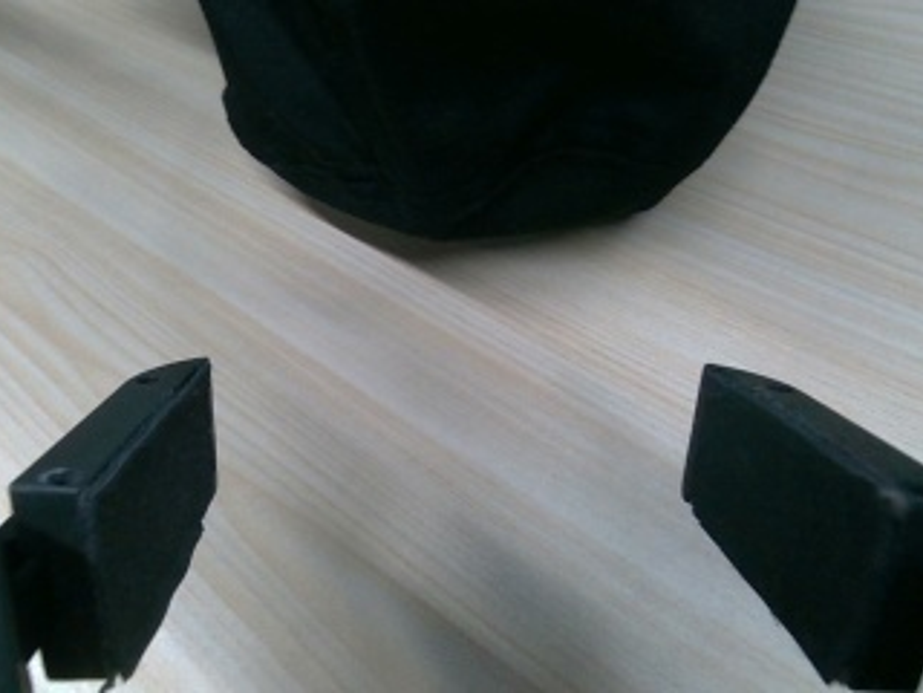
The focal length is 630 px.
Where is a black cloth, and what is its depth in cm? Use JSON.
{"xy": [468, 119], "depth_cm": 14.1}
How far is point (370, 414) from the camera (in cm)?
15.8
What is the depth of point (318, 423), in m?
0.158
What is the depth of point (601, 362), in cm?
16.0
